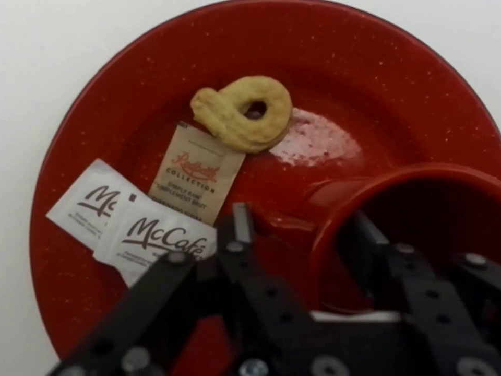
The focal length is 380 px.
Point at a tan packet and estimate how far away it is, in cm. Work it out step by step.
Position in the image: (201, 165)
Opposite edges: (178, 211), (213, 136)
Size in pixels = √((213 − 178)² + (211 − 136)²) = 83 px
Physical size ≈ 4.8 cm
Depth = focal length × physical size ÷ size in pixels = 380 × 4.8 ÷ 83 = 22.0 cm
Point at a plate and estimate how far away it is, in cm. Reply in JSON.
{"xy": [389, 113], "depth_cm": 21.4}
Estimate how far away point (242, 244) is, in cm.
12.8
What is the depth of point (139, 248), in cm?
21.8
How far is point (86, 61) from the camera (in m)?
0.225
